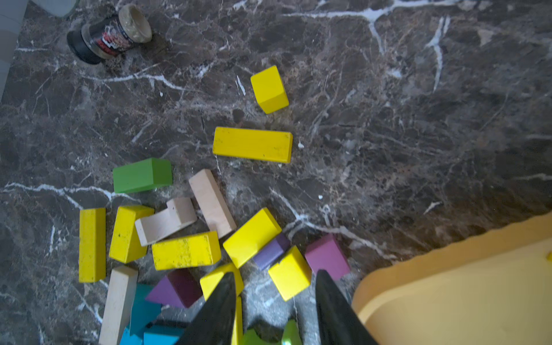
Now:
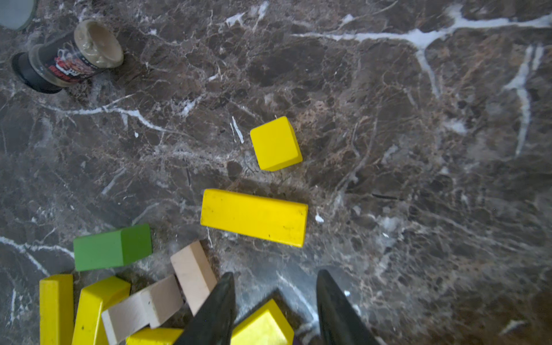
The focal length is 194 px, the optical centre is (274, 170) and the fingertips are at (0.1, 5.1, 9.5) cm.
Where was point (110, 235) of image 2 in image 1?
[143, 162]
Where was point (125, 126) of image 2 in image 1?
[152, 88]
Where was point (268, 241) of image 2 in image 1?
[263, 164]
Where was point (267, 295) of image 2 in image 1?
[262, 205]
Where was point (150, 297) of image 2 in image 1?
[174, 204]
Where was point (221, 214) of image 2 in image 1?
[228, 143]
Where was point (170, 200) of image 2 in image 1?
[188, 141]
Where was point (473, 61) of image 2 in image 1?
[406, 28]
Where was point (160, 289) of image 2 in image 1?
[181, 201]
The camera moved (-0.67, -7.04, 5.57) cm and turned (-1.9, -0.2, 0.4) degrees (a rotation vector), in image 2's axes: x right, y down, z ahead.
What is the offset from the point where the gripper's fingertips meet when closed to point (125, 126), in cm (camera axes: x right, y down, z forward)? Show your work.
Same point in image 1: (152, 88)
Lens distortion: small, but non-square pixels can throw off triangulation
Estimated depth ~ 21.4 cm
Right of the camera ~ -16.5 cm
Down from the camera ~ -4.6 cm
Offset = (right, down, depth) - fingertips = (-16.5, -4.6, 21.4) - (0.1, 5.1, 9.5) = (-16.6, -9.7, 11.9) cm
Would closing now pinch that exact spot? no
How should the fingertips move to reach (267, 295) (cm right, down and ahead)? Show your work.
Same point in image 1: (262, 205)
Lens distortion: small
Without the rotation = (262, 205) rotated by (1.9, 0.2, -0.4) degrees = (263, 198)
Shift in y = 198 - 295 = -97 px
Pixels from centre = 198 - 170 = 28 px
Depth = (focal length * move down - pixels from centre * move ahead) / shift = (194 * (-7.04) - 28 * 5.57) / (-97) = (-1365.76 - 155.96) / (-97) = -1521.72 / (-97) = 15.7 cm
Right of the camera ~ -0.6 cm
Down from the camera ~ 9.4 cm
Offset = (right, down, depth) - fingertips = (-0.6, 9.4, 15.7) - (0.1, 5.1, 9.5) = (-0.7, 4.3, 6.2) cm
Would closing now pinch that exact spot? no
